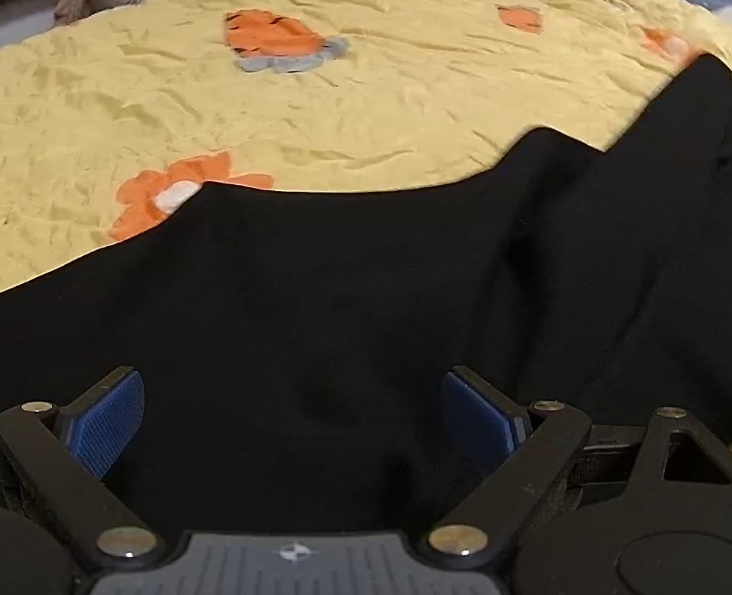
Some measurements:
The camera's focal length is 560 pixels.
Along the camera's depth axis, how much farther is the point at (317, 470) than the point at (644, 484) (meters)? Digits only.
0.104
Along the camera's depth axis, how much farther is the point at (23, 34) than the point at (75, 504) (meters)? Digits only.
0.952
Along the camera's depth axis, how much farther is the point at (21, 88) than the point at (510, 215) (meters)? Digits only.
0.179
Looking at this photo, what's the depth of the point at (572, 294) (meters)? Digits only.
0.231
